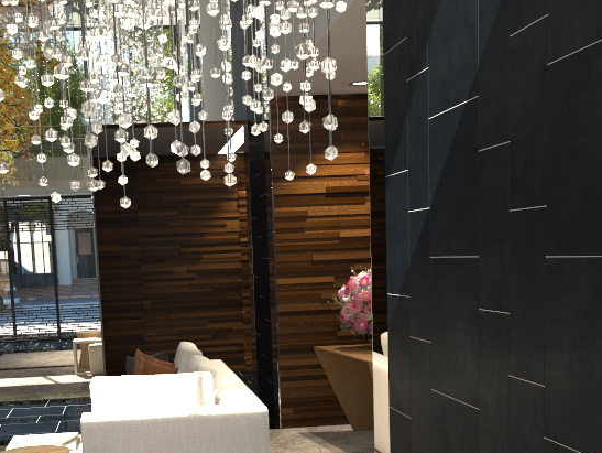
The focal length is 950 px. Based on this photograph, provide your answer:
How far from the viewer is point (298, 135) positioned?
27.0ft

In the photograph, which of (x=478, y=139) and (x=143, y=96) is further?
(x=143, y=96)

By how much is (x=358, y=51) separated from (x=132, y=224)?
6234 millimetres

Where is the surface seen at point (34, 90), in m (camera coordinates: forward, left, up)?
(8.28, 2.27, 1.14)

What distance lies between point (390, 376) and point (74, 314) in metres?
5.21

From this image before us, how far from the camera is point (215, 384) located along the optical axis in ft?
19.4

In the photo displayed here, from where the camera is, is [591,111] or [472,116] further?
[472,116]

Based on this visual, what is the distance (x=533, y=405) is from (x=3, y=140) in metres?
6.26

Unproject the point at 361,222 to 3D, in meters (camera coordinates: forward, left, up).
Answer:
(8.27, -0.51, 0.02)

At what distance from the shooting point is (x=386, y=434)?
4741 mm

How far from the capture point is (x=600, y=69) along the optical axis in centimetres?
268

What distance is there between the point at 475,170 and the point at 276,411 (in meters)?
5.12

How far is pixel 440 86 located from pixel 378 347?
4.93 feet

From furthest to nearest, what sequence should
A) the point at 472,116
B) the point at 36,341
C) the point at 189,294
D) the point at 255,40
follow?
the point at 189,294 → the point at 36,341 → the point at 255,40 → the point at 472,116

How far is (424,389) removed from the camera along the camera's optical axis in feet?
13.6

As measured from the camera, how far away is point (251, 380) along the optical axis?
11405 mm

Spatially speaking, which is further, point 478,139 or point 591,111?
point 478,139

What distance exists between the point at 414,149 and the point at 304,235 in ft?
13.0

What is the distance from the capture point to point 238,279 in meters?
12.4

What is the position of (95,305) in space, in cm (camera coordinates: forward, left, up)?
(920, 201, -76)

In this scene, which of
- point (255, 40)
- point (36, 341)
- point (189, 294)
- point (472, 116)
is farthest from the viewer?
point (189, 294)

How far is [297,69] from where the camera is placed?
7.10 meters

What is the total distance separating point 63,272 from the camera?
9149 mm
